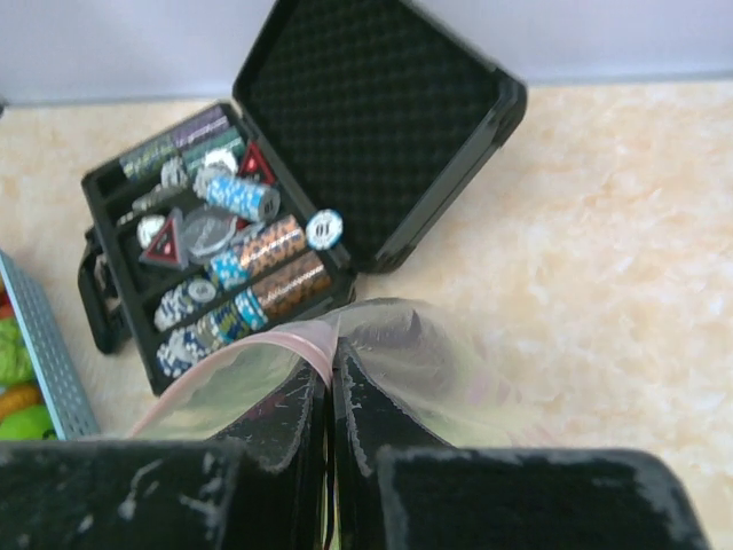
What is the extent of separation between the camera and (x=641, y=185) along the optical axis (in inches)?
21.10

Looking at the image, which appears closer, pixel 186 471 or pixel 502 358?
pixel 186 471

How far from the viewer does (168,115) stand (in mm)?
707

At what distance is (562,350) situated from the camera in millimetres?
459

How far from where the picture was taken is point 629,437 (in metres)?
0.41

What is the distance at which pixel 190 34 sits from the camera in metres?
0.66

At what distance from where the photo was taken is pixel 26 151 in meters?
0.71

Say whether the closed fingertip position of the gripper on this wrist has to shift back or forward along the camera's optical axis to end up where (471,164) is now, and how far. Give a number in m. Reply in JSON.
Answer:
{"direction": "forward", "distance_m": 0.267}

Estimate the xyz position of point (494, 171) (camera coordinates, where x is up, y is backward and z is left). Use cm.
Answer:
(11.8, -57.3, -14.5)

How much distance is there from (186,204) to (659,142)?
20.81 inches

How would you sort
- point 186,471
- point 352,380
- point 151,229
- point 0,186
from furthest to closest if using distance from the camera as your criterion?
point 0,186
point 151,229
point 352,380
point 186,471

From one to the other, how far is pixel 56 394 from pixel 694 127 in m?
0.71

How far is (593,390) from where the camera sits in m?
0.44

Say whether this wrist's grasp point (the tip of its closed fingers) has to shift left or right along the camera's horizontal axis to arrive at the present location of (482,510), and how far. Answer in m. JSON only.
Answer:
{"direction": "right", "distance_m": 0.018}

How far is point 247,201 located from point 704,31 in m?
0.55

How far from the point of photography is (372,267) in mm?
457

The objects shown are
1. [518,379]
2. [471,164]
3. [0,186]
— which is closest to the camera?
[471,164]

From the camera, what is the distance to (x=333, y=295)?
45.9 centimetres

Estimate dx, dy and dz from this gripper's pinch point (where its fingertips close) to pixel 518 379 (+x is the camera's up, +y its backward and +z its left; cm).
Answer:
(-7.3, -30.3, -14.7)

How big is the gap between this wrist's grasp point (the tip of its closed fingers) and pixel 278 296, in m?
0.31

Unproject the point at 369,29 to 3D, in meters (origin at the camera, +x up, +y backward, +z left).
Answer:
(0.242, -0.489, -0.002)

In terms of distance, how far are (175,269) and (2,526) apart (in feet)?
1.69

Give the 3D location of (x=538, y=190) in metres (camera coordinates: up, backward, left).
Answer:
(0.092, -0.551, -0.188)

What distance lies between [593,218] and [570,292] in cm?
9.3

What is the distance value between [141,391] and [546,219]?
45.7 cm

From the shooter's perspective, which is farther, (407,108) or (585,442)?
(407,108)

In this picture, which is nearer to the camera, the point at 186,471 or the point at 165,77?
the point at 186,471
